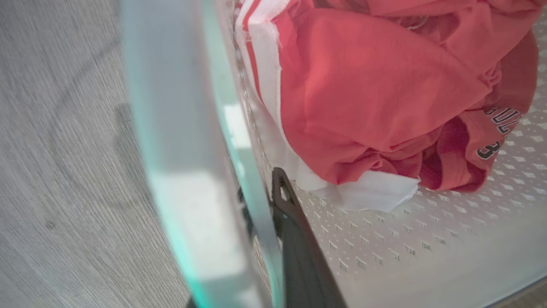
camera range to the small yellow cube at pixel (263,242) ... Small yellow cube not found.
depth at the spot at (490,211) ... 15.0 centimetres.
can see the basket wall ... Yes.
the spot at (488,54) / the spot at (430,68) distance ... 4.8 centimetres.
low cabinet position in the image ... Not found.
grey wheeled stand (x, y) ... No grey wheeled stand in view.
